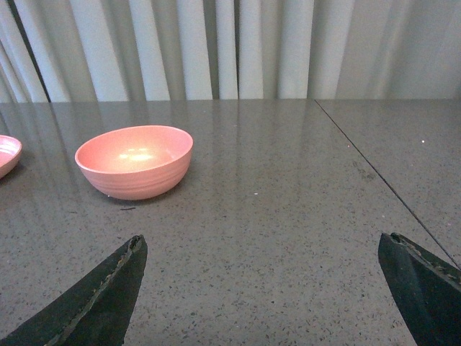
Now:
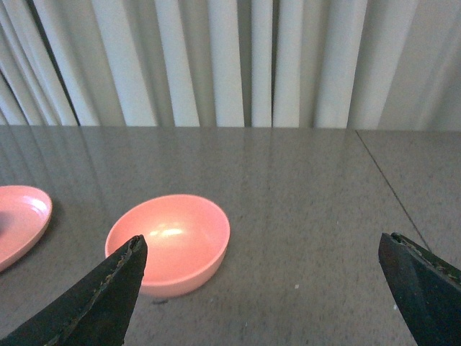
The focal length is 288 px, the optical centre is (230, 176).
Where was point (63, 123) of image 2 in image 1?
[33, 100]
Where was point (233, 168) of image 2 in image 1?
[201, 125]
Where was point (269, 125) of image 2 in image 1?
[235, 98]
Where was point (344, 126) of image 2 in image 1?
[304, 97]
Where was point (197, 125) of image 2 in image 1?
[168, 99]
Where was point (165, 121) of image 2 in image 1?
[137, 97]
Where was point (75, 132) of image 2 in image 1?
[45, 107]
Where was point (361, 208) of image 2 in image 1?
[316, 145]
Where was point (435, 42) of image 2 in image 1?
[376, 18]
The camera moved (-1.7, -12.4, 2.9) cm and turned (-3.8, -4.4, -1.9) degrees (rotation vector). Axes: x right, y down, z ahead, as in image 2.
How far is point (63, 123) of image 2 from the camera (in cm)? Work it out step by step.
Match in image 1: (33, 100)
Lens distortion: small
Without the rotation = (33, 100) rotated by (3.8, 4.4, 1.9) degrees = (63, 77)
Disparity in y = 77 - 123 = -46 px
Pixels from centre = 77 - 176 = -99 px
Depth = (focal length · move down - pixels from centre · move ahead) / disparity = (288 · (-12.4) - (-99) · 2.9) / (-46) = (-3571.2 - (-287.1)) / (-46) = -3284.1 / (-46) = 71.4 cm
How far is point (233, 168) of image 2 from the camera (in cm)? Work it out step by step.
Match in image 1: (201, 125)
Lens distortion: small
Without the rotation = (201, 125) rotated by (3.8, 4.4, 1.9) degrees = (225, 105)
Disparity in y = 105 - 168 = -63 px
Pixels from centre = 105 - 176 = -71 px
Depth = (focal length · move down - pixels from centre · move ahead) / disparity = (288 · (-12.4) - (-71) · 2.9) / (-63) = (-3571.2 - (-205.9)) / (-63) = -3365.3 / (-63) = 53.4 cm
